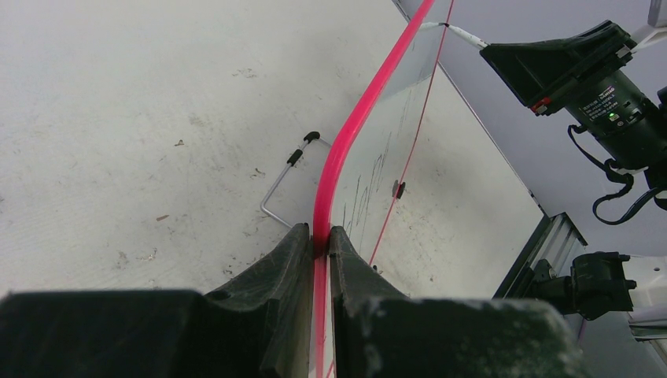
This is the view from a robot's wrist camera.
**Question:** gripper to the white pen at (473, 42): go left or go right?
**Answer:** For the white pen at (473, 42), it's right.

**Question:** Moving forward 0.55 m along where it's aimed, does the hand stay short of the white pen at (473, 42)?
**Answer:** no

